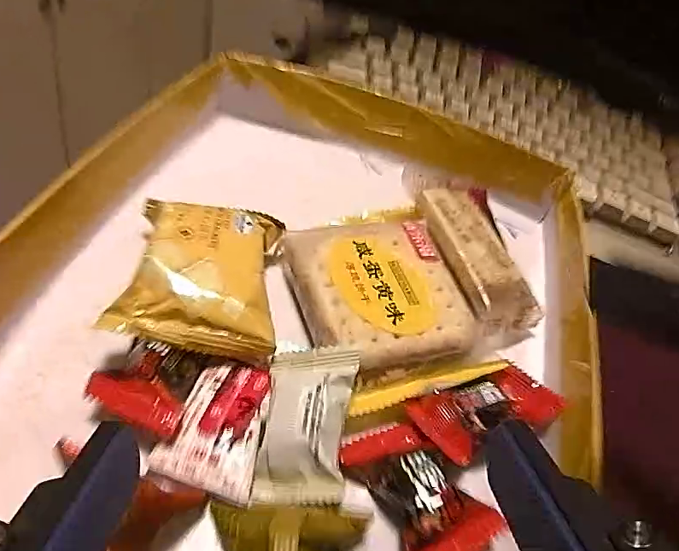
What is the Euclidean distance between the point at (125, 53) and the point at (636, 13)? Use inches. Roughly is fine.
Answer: About 49 in apart.
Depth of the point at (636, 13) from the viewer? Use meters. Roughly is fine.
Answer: Somewhere near 0.33 m.
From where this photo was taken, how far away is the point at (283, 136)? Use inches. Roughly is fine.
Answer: It's about 13 in away.
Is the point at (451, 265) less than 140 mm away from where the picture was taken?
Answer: no
